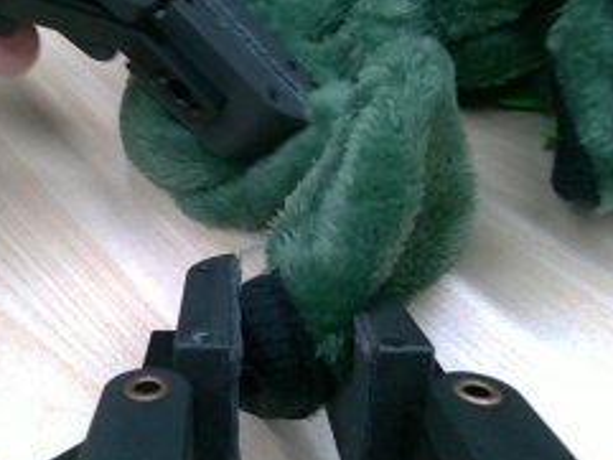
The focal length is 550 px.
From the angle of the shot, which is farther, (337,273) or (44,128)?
(44,128)

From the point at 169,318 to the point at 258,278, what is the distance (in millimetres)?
59

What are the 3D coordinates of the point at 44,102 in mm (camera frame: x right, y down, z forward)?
(-93, -46, 188)

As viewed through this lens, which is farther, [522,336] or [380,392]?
[522,336]

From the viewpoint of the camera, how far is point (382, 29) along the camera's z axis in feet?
0.505

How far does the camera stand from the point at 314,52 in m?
0.158

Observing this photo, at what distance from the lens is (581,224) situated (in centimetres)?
15.8

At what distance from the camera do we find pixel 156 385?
6.5 cm

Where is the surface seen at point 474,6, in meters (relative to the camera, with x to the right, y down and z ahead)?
(0.043, -0.059, 0.156)

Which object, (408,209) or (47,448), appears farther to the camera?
(47,448)

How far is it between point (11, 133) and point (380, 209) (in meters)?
0.152

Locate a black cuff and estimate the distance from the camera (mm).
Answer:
(281, 341), 83 mm

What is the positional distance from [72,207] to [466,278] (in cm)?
11.3

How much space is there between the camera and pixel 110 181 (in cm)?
16.6

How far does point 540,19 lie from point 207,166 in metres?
0.098

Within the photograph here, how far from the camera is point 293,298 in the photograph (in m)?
0.085

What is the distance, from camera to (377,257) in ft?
0.269

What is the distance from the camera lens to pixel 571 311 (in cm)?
14.3
